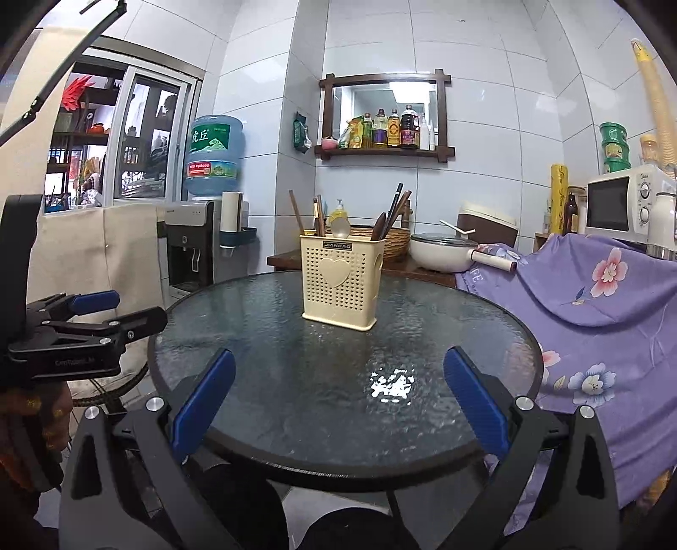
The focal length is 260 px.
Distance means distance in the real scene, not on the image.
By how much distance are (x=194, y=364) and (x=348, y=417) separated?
21.7cm

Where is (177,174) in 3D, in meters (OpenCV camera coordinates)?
(-0.855, -0.524, 1.112)

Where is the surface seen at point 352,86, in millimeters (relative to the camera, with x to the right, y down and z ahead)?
(85, -1140, 1289)

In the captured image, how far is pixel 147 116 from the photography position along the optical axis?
0.897m

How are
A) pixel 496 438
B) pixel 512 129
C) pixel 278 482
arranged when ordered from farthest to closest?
pixel 512 129
pixel 278 482
pixel 496 438

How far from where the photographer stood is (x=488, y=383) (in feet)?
0.271

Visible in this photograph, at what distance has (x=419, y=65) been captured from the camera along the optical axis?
1120 mm

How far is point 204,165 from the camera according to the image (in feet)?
3.188

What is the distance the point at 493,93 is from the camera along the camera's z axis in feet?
3.325

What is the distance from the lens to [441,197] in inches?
49.92

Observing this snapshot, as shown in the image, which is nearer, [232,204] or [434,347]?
[434,347]

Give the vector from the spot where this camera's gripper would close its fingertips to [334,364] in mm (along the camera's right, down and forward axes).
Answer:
(-6, 89, 213)

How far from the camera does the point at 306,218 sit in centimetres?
145.6

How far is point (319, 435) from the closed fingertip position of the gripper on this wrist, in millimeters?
147

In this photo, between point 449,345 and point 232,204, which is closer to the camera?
point 449,345

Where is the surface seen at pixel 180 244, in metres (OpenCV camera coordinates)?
(-0.733, -0.133, 1.039)

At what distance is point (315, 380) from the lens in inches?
12.04

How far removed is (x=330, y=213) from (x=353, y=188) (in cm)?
20.3

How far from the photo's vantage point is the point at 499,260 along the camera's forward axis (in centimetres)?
77.2

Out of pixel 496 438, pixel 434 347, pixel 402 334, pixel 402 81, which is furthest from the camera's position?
pixel 402 81

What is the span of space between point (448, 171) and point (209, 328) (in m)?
1.316

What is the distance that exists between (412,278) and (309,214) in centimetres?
79.7

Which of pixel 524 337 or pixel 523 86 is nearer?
pixel 524 337

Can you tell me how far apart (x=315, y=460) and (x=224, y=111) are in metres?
1.578

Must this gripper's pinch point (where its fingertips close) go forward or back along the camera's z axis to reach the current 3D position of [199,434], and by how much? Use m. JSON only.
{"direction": "back", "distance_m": 0.057}

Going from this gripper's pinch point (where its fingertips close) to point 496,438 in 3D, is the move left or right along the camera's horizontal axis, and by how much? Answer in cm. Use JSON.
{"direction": "right", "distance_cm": 5.2}

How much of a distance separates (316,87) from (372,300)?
1.467 meters
